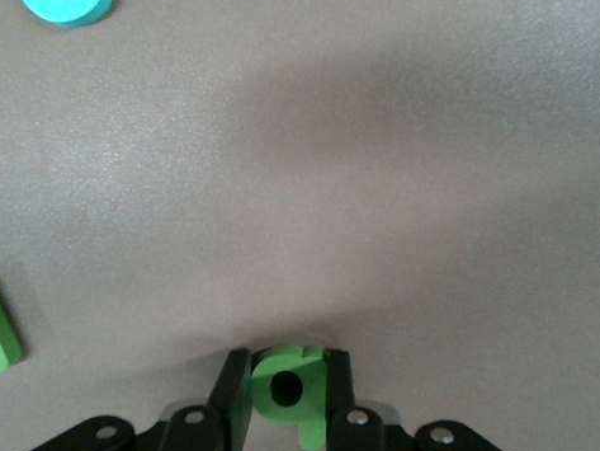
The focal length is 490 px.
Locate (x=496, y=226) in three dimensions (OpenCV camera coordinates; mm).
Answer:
(61, 0, 151)

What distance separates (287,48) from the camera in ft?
0.470

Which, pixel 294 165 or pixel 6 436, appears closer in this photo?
pixel 294 165

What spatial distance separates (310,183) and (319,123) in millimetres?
18

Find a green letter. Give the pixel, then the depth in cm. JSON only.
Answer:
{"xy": [291, 388], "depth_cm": 16.1}

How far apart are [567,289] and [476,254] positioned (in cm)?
3.2

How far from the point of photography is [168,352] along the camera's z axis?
0.163 m

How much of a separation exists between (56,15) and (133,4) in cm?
2.1

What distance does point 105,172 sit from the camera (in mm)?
152

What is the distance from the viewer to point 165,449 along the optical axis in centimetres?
10.4

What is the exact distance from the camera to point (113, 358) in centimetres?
16.4

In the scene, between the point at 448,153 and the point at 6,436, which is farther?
the point at 6,436

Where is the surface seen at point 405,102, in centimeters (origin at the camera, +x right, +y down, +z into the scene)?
(3.2, -3.7, 14.5)

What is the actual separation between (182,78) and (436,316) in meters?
0.108

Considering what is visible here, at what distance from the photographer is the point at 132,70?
14.6 cm

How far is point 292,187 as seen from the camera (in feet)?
0.496

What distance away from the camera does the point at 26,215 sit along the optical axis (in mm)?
156
